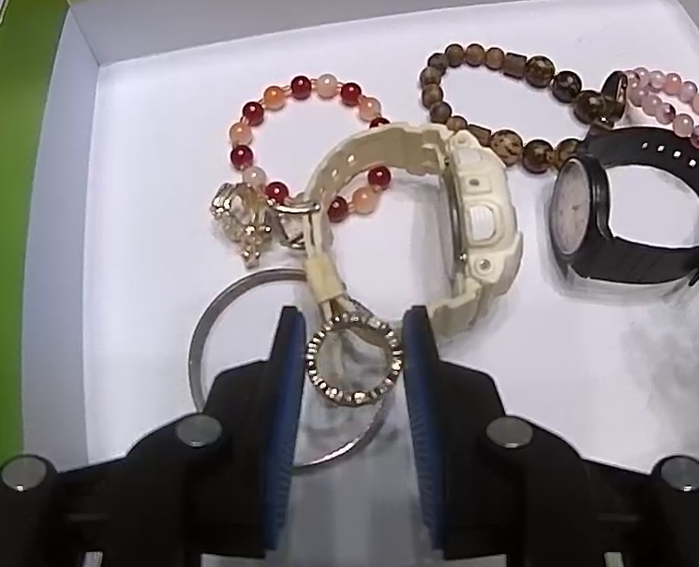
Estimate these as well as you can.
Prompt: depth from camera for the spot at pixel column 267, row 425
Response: 8.8 cm.

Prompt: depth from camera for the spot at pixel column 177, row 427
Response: 8.4 cm.

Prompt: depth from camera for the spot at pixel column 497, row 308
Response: 17.2 cm.

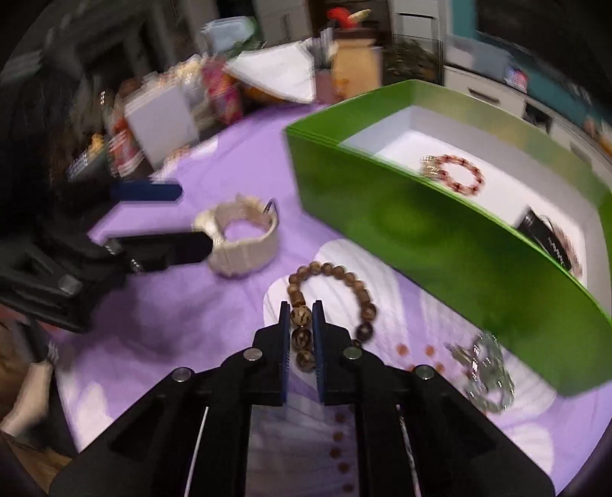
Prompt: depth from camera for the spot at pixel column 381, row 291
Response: 13.7 cm.

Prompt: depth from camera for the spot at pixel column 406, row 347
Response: 11.4 cm.

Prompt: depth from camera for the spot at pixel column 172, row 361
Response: 12.6 cm.

